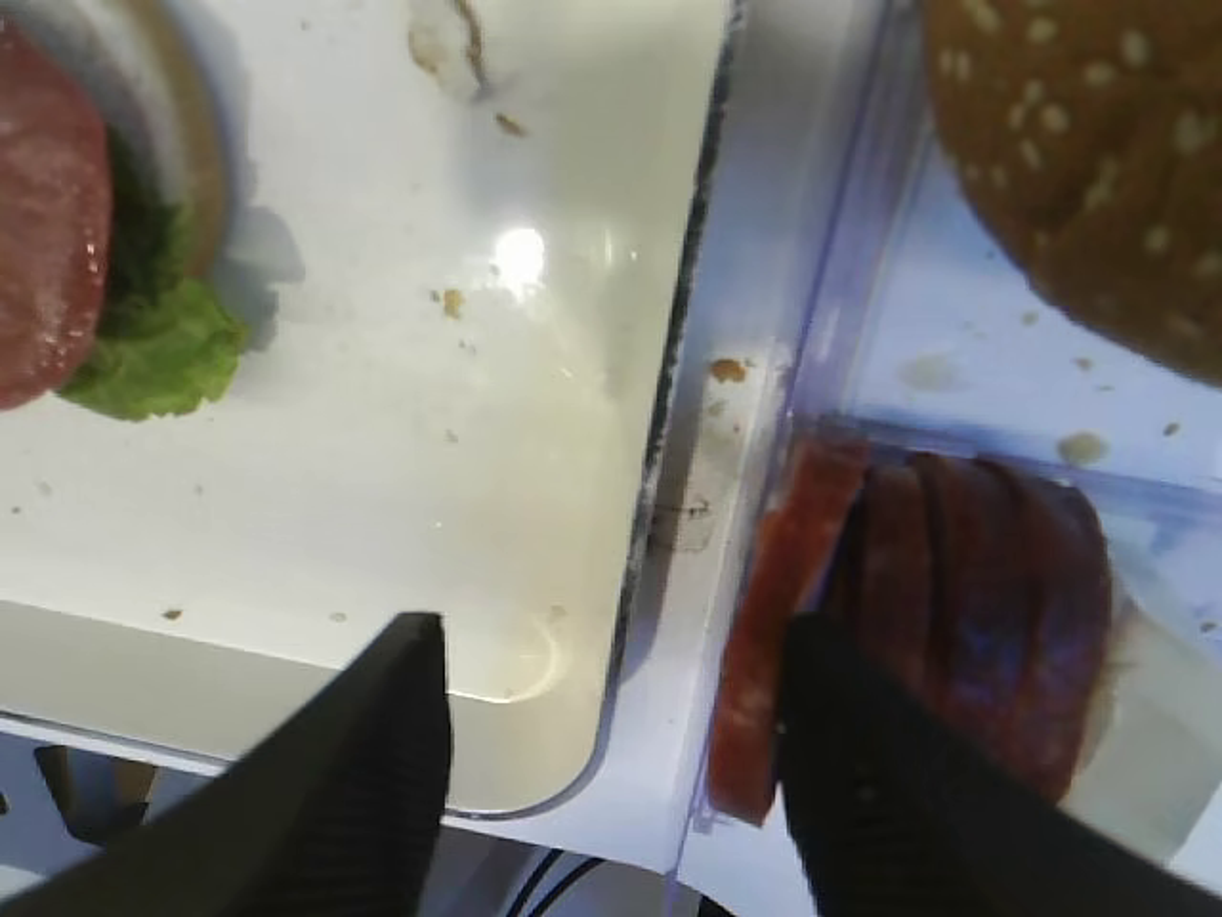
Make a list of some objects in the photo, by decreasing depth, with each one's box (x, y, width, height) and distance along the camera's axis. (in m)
- white metal tray: [0, 0, 726, 812]; 0.168 m
- clear plastic container: [787, 2, 435, 863]; 0.166 m
- green lettuce leaf: [59, 136, 189, 284]; 0.165 m
- sesame burger bun: [0, 0, 229, 275]; 0.146 m
- red meat slice: [0, 15, 113, 394]; 0.137 m
- red meat slice: [989, 464, 122, 336]; 0.133 m
- red meat slice: [708, 441, 159, 384]; 0.130 m
- red meat slice: [852, 466, 82, 227]; 0.129 m
- red meat slice: [911, 455, 118, 309]; 0.127 m
- sesame burger bun: [924, 0, 298, 384]; 0.082 m

